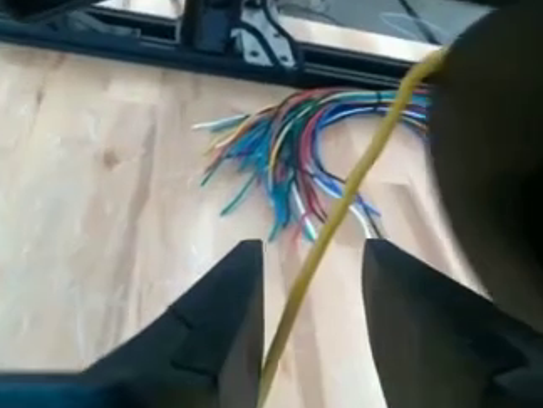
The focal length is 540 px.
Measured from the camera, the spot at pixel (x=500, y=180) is 84 mm away.
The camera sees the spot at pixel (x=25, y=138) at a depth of 382 mm.
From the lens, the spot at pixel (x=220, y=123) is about 450 mm away.
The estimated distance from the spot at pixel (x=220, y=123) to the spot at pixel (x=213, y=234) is 129 mm.
